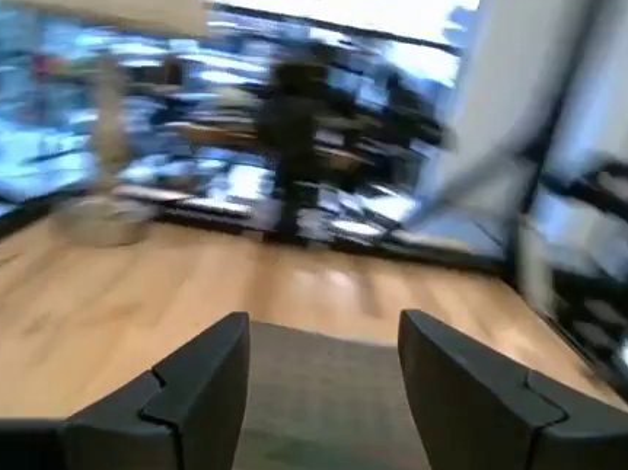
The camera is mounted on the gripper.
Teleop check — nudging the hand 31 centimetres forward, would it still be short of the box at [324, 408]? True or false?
False
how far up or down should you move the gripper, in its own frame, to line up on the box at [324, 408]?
Down by 13.1 centimetres
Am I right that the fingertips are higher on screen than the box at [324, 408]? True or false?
True
